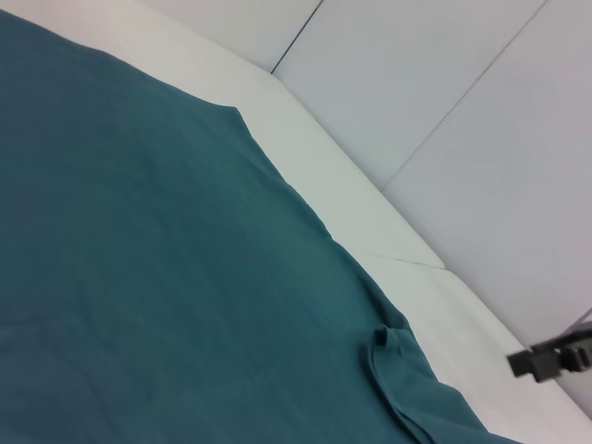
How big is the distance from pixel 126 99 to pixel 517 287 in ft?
2.022

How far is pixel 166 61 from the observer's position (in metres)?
0.776

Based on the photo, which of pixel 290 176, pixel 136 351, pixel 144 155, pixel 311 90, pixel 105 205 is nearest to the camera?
pixel 136 351

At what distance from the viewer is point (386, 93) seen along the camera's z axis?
1.018m

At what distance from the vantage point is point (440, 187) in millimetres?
940

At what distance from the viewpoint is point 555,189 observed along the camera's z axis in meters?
0.825

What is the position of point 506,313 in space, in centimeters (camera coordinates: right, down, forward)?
(32.6, 13.2, 85.6)

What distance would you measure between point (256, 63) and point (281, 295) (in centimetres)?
77.4

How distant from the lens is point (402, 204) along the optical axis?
98.6cm

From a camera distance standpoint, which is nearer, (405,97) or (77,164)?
(77,164)

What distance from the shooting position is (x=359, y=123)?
1.054 m

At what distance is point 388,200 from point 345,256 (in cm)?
40.4

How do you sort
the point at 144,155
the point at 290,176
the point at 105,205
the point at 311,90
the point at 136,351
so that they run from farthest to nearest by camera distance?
the point at 311,90 > the point at 290,176 > the point at 144,155 > the point at 105,205 > the point at 136,351

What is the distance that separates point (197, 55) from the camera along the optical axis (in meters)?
0.908

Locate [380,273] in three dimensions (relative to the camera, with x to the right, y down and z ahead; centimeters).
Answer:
(11.0, 5.7, 67.9)

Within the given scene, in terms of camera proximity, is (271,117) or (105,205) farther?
(271,117)

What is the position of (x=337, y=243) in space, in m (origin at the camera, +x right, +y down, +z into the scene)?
(0.054, 0.020, 0.638)

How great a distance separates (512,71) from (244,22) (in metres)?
0.486

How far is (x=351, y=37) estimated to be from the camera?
1.073 m

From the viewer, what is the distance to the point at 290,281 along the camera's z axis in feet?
1.656

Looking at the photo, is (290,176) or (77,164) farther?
(290,176)

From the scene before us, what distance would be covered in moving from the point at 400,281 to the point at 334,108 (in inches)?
19.43

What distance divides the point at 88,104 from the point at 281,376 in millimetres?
307
